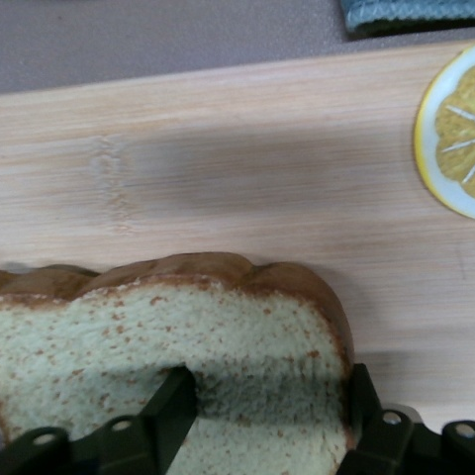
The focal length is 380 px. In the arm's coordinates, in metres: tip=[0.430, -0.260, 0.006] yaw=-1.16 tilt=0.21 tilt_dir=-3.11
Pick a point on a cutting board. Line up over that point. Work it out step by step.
Cutting board: at (281, 160)
Going straight down, the gripper lands at: (270, 378)
Gap right in the image ~ 0.007 m
Gap up in the image ~ 0.092 m
Image right, in the arm's axes = (cos(yaw), sin(yaw)) = (cos(-1.16), sin(-1.16)) = (0.399, -0.917)
Image up, in the arm's axes = (-sin(yaw), cos(yaw)) = (0.917, 0.399)
Move = gap right * image right + gap up * image up = 0.007 * (0.399, -0.917) + 0.092 * (0.917, 0.399) = (0.087, 0.030) m
Target = tip + move = (0.430, -0.260) + (0.087, 0.030) = (0.517, -0.230) m
Length of the move = sqrt(0.087**2 + 0.030**2) = 0.092 m
Already lined up (within 0.02 m)? 0.092 >= 0.02, so no
